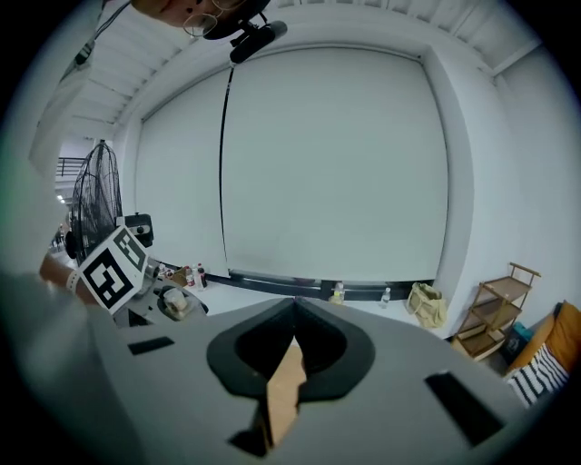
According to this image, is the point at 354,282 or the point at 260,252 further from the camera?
the point at 354,282

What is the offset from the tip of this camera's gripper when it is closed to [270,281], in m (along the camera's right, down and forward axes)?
(-0.205, 0.404, 1.118)

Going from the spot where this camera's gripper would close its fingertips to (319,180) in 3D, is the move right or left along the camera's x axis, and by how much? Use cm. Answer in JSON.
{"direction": "right", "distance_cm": 16.9}

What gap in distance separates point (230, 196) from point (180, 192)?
610 mm

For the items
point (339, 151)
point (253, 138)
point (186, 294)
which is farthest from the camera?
point (253, 138)

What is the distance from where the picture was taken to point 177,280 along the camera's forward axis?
102.7 cm

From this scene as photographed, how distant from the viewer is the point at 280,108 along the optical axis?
2.529ft

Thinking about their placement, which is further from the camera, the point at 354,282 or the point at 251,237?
the point at 354,282

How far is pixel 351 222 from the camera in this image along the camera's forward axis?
0.823 meters

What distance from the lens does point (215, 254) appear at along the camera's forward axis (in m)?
1.076

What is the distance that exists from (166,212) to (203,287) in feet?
2.855

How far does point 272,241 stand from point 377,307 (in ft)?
3.127

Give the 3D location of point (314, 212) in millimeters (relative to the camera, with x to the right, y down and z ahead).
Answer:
(136, -125, 854)

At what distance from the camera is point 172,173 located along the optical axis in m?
1.032

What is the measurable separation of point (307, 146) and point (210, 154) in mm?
782

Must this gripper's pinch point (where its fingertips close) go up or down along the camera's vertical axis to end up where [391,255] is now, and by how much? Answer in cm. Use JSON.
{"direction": "down", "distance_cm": 10.8}

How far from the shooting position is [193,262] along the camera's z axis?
45.21 inches

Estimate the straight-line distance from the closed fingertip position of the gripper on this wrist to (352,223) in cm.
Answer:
81.8

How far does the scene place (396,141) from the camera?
2.218ft

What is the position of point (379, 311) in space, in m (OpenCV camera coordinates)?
(0.648, 0.598, 0.854)

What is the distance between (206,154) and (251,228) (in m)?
0.744

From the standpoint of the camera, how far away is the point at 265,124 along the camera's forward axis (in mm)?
811

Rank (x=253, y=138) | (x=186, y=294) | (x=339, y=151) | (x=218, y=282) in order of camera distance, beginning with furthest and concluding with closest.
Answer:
(x=218, y=282) → (x=253, y=138) → (x=339, y=151) → (x=186, y=294)

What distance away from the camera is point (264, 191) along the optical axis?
890 millimetres

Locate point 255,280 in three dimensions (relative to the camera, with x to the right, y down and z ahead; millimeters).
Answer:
(-352, 455, 1229)

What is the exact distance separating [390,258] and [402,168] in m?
0.601
